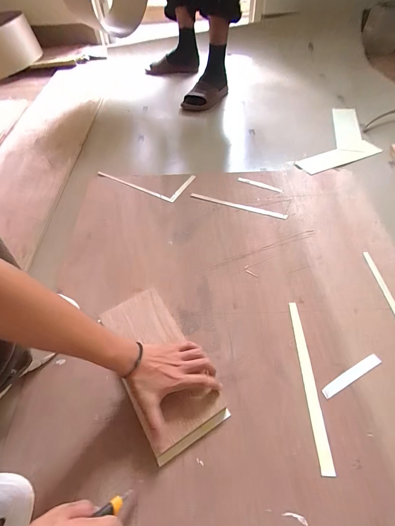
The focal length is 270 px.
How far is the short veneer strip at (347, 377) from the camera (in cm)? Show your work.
Endpoints: (323, 395), (377, 357)
True span ≈ 11.1 cm
Span in the image = √((377 − 323)² + (395 − 357)²) = 66 px
Distance = focal length × true span / span in the image = 270 × 11.1 / 66 = 45.4 cm
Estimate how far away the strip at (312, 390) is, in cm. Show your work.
Endpoints: (294, 302), (329, 477)
True span ≈ 30.4 cm
Span in the image = √((329 − 294)² + (477 − 302)²) = 178 px
Distance = focal length × true span / span in the image = 270 × 30.4 / 178 = 46.1 cm
